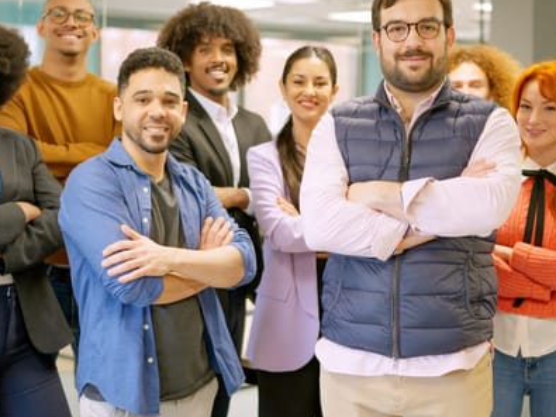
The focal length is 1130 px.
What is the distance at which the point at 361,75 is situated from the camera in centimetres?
699

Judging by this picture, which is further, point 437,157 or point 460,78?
point 460,78

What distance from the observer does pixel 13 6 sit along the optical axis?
520cm

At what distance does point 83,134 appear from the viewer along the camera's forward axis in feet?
13.3

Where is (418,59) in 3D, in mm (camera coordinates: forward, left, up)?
(2957, -371, 392)

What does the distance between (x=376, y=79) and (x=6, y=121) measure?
3.49 meters

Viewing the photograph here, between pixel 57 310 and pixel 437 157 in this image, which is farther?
pixel 57 310

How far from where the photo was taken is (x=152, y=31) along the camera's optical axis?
5.76m

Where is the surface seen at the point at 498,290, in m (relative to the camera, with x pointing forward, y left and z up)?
(3.29, -0.65, -0.24)

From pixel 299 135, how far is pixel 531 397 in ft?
3.91

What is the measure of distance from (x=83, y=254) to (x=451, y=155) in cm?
101

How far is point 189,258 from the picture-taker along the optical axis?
3028 mm

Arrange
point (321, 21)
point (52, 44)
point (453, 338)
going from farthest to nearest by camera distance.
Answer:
point (321, 21)
point (52, 44)
point (453, 338)

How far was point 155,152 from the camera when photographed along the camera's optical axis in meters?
3.13

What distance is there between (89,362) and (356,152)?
2.95 feet

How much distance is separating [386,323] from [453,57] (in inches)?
69.1

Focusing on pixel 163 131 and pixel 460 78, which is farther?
pixel 460 78

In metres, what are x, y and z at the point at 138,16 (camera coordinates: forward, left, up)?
(5.76, 0.71, 0.98)

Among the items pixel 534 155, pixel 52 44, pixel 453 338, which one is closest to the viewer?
pixel 453 338

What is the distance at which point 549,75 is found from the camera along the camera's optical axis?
336cm

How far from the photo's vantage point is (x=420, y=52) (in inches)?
116

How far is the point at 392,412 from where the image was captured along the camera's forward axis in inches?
115

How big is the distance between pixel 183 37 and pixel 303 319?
116 centimetres
